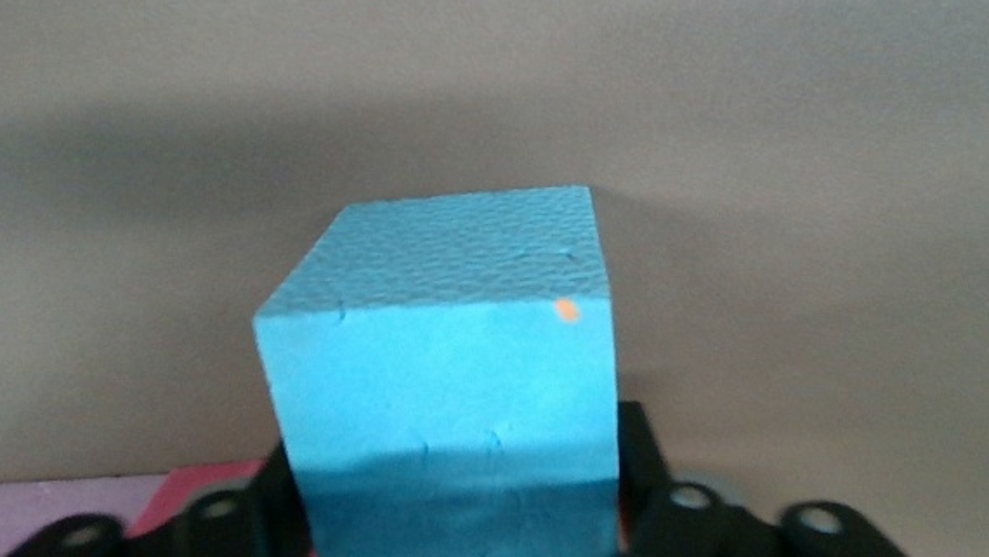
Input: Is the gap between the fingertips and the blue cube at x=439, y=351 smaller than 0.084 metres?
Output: Yes.
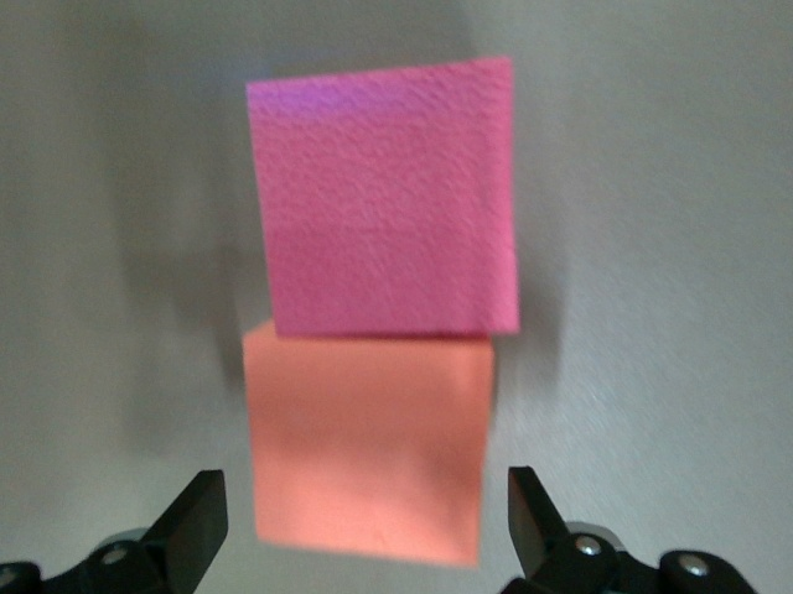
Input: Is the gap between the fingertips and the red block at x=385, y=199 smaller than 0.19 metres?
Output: Yes.
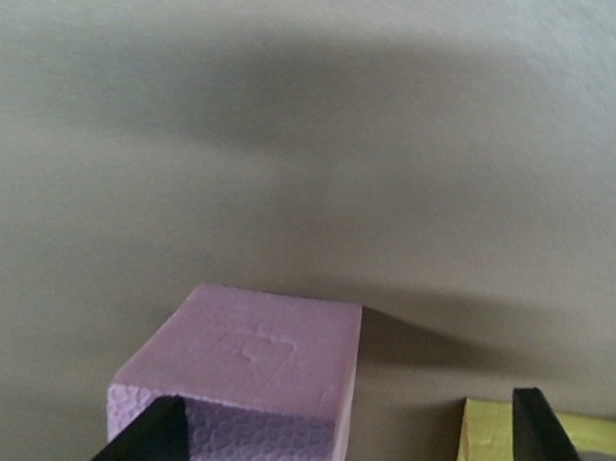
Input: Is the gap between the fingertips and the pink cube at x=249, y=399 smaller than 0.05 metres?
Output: Yes.
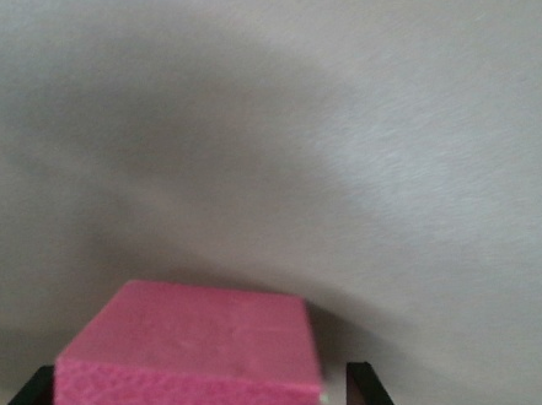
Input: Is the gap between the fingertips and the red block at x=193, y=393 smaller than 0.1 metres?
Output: Yes.
